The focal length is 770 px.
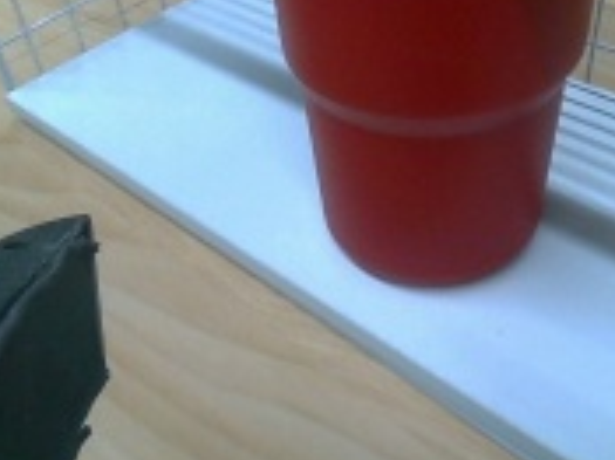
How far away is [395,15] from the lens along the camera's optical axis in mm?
170

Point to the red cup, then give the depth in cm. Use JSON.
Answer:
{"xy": [426, 26], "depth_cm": 17.1}

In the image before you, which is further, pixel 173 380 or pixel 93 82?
pixel 93 82

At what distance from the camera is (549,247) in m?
0.251

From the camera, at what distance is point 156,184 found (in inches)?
11.70

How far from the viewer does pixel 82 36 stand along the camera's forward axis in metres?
0.410

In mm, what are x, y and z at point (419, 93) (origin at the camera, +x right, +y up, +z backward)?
(27, 33, -184)

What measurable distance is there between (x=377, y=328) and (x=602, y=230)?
85mm

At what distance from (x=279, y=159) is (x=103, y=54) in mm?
129

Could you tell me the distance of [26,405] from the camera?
76 millimetres

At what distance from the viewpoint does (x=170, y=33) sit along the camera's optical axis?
0.382 meters

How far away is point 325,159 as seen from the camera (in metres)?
0.229

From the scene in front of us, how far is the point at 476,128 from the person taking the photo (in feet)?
0.632

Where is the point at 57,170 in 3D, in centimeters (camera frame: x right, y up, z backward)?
(-10.7, 2.6, -33.0)

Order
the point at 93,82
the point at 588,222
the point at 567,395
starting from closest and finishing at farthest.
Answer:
the point at 567,395, the point at 588,222, the point at 93,82

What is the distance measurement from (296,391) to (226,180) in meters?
0.092

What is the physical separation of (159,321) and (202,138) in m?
0.086

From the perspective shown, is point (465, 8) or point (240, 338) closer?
point (465, 8)
